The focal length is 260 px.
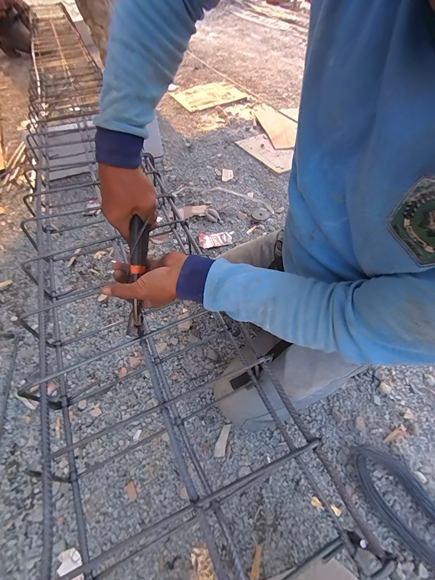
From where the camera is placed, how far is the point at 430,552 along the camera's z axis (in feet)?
1.583

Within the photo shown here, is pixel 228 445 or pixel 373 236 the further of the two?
pixel 228 445

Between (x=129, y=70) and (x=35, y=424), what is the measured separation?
2.515 ft

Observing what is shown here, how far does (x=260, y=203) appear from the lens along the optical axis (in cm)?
113.0

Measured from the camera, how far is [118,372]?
701 mm

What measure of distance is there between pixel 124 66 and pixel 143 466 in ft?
2.365

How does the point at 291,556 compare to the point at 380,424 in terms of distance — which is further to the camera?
the point at 380,424

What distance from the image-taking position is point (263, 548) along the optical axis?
504 mm

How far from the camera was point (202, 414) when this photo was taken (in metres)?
0.646

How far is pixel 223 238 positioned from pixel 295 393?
0.665m

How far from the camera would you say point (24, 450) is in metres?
0.609

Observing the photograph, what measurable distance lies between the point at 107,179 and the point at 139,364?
0.526m

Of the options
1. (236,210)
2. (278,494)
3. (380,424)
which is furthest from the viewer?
(236,210)

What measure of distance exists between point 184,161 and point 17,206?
2.596ft

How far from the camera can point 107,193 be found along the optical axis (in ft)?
1.142

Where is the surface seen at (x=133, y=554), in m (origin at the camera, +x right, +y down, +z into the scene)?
(-0.164, 0.516, 0.503)

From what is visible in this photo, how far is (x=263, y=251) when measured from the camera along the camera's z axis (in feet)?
2.033

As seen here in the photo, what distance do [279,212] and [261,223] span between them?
0.105 metres

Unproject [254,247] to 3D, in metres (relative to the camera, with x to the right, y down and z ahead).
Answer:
(0.094, -0.108, 0.650)

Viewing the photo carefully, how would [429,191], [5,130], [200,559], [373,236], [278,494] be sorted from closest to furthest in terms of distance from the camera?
[429,191], [373,236], [200,559], [278,494], [5,130]

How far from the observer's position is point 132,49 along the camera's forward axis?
0.284 metres

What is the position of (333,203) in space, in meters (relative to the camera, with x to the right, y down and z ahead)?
(0.131, -0.098, 0.291)

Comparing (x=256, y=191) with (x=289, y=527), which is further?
(x=256, y=191)
